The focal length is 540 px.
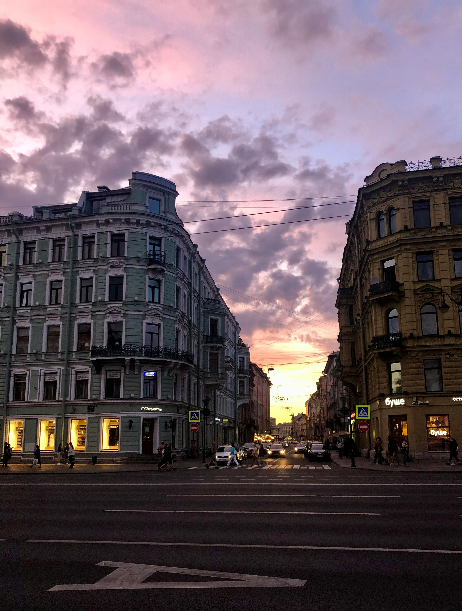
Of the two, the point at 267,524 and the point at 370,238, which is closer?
the point at 267,524

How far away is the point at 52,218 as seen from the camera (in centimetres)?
4538

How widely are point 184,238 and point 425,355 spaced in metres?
23.0

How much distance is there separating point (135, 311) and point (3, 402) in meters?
13.1

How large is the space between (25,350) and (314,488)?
32742 mm

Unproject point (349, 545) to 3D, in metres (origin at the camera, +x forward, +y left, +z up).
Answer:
(8.97, -1.97, -3.98)

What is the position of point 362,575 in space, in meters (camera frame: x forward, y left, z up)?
(7.13, -1.74, -3.57)

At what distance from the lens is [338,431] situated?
254 feet

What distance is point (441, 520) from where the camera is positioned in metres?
11.3

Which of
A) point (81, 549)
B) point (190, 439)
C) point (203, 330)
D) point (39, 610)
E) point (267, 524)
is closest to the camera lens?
point (39, 610)

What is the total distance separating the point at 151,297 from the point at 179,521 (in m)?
33.4

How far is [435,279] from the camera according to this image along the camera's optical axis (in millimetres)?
36875

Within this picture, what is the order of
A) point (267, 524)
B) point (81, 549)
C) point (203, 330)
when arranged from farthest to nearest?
point (203, 330) > point (267, 524) > point (81, 549)

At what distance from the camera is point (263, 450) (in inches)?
1842

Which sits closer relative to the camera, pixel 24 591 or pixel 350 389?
pixel 24 591

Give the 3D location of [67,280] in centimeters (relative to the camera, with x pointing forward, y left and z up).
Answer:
(4431, 1337, 204)

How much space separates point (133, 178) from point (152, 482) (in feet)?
92.6

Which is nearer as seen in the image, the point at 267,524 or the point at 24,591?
the point at 24,591

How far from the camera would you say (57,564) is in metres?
7.92

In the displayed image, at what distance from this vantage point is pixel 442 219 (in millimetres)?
37250

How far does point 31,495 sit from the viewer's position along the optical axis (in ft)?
57.7

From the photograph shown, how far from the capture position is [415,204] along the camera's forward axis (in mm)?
38188

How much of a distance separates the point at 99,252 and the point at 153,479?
77.2 feet
